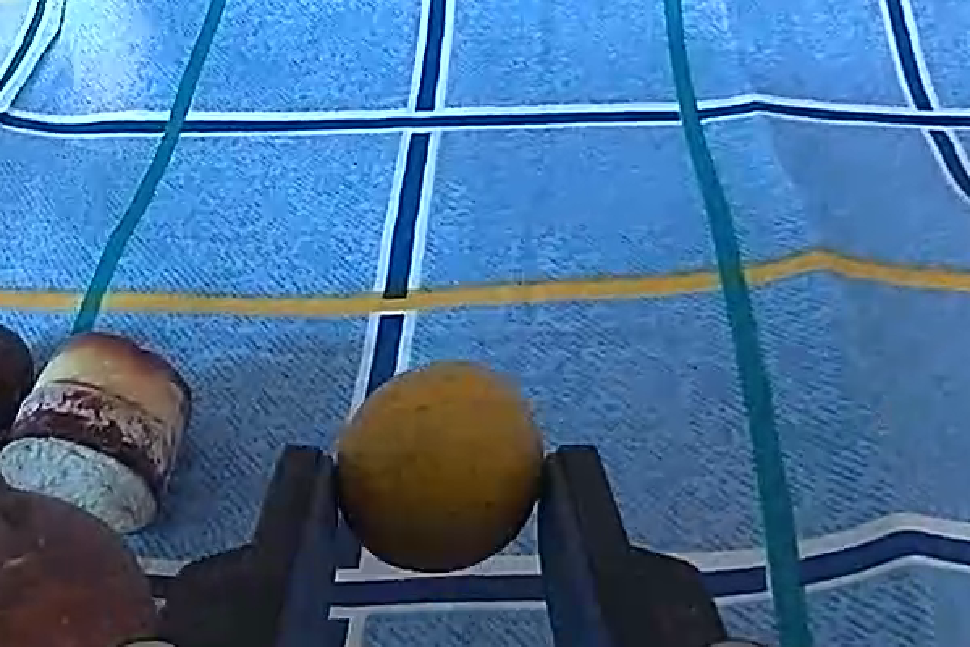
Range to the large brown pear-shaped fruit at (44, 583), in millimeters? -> 132 millimeters
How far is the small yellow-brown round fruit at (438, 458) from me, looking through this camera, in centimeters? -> 11.5 centimeters
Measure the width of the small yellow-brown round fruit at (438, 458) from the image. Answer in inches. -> 1.0 inches
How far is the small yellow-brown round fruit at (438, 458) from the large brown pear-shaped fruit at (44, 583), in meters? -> 0.066 meters
